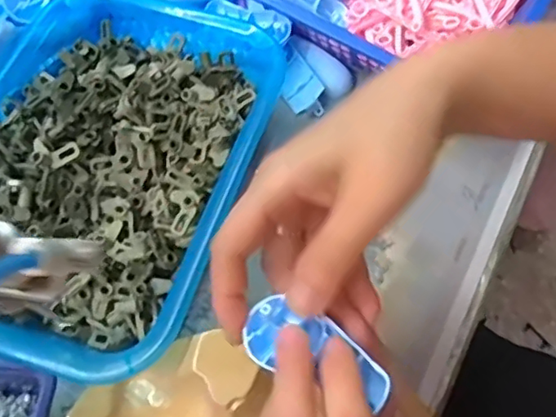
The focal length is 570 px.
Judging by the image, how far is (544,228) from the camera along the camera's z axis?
3.598ft

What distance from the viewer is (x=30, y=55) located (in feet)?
1.357

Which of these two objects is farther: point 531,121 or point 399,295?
point 399,295

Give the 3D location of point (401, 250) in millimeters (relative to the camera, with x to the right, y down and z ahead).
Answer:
(87, 29, 398)

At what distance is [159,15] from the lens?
42.6 centimetres

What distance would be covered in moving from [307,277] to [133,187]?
0.183 meters

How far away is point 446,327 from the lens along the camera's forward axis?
1.237 feet

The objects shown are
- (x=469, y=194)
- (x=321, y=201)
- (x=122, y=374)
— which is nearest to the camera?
(x=321, y=201)

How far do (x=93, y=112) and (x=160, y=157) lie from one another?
5.1 cm

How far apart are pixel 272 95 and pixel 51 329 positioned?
0.202 meters

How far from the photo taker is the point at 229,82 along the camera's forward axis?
39.4 cm

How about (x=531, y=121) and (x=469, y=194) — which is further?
(x=469, y=194)

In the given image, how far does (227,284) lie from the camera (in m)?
0.260

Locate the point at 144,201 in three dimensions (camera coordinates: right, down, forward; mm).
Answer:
(-88, -5, 392)

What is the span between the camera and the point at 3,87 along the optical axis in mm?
405

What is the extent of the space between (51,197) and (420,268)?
9.66 inches

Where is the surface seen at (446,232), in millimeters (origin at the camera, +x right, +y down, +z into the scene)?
(120, 16, 402)

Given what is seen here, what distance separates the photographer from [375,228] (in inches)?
9.30

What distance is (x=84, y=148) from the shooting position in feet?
1.238

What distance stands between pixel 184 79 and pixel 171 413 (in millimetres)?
212

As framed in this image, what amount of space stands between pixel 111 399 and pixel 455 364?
20.8 cm

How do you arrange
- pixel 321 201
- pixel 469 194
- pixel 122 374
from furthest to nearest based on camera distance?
1. pixel 469 194
2. pixel 122 374
3. pixel 321 201
